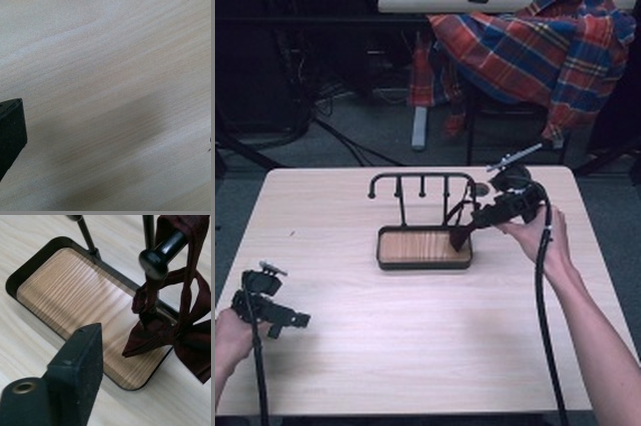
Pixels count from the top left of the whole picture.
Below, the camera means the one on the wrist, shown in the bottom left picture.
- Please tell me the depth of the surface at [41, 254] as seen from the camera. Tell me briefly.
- The surface at [41, 254] sits about 326 mm away.
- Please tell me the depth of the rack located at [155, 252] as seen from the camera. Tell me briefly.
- The rack located at [155, 252] sits about 90 mm away.
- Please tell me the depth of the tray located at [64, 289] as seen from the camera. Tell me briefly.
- The tray located at [64, 289] sits about 313 mm away.
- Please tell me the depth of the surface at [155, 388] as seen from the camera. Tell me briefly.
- The surface at [155, 388] sits about 255 mm away.
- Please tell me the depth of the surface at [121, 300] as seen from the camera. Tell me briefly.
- The surface at [121, 300] sits about 293 mm away.
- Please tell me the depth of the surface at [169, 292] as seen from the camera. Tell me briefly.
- The surface at [169, 292] sits about 295 mm away.
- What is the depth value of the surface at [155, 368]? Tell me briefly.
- About 256 mm from the camera.
